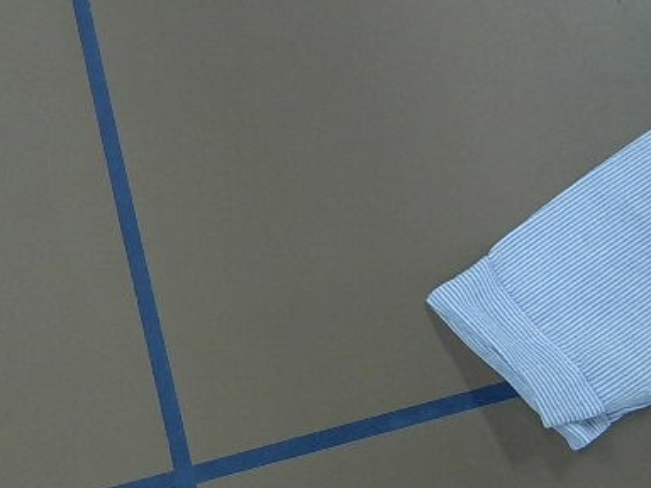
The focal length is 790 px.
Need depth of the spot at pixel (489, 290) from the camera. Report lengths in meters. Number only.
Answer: 0.439
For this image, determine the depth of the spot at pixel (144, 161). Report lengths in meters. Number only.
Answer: 0.466
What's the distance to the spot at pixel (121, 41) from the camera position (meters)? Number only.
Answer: 0.485
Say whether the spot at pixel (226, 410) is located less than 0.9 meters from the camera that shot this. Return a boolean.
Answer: true
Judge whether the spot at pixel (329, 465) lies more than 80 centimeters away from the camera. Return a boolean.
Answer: false
